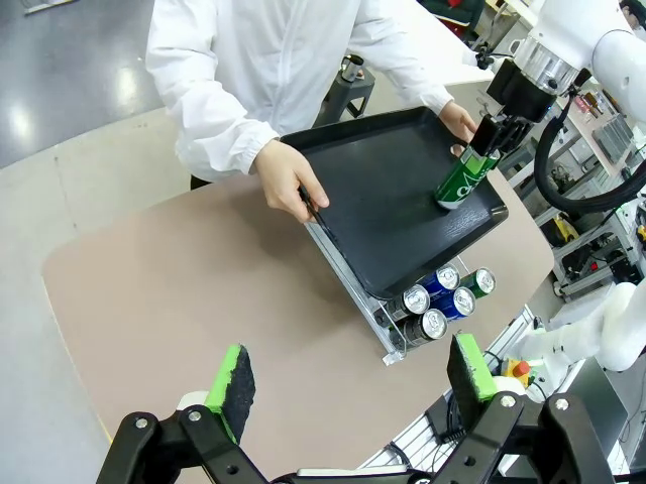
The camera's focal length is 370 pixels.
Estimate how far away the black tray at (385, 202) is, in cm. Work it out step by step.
Physical span ≈ 29.2 cm
Opposite edges: (349, 121), (444, 262)
Span in pixels = √((444 - 349)² + (262 - 121)²) = 170 px
Depth = focal length · physical span / span in pixels = 370 · 29.2 / 170 = 63.6 cm
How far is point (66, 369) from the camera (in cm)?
112.7
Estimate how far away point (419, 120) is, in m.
0.71
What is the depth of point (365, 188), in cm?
59.8
